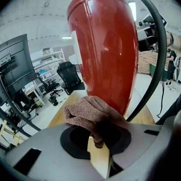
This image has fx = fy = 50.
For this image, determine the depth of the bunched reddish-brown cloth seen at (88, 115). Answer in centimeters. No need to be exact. 8
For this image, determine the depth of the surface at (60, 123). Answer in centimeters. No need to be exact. 26
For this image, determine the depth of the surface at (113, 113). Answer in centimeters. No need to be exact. 9
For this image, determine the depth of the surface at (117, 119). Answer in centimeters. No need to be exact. 9
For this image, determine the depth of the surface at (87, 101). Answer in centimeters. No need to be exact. 8
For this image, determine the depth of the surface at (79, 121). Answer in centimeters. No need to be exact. 7
